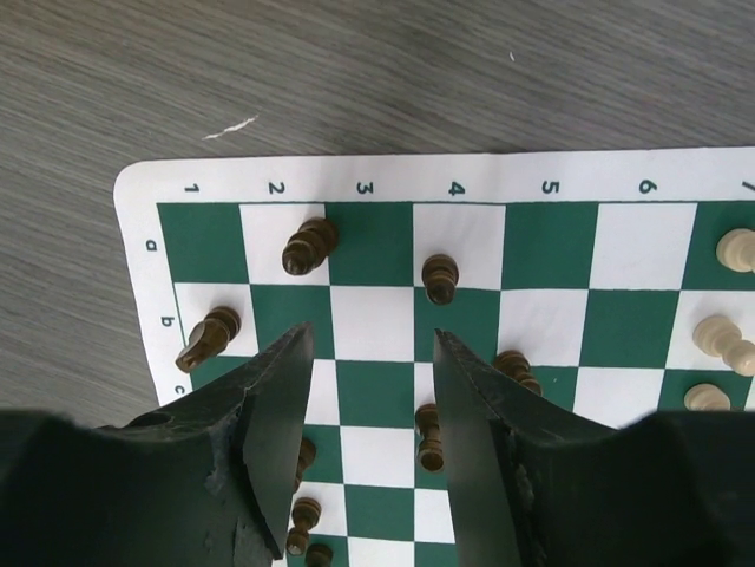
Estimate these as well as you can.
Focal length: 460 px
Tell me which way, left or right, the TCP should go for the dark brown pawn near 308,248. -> Left.
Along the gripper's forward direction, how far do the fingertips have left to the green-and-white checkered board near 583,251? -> 4.9 centimetres.
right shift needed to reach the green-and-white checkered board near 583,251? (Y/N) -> Y.
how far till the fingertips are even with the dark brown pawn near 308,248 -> 3.2 centimetres.
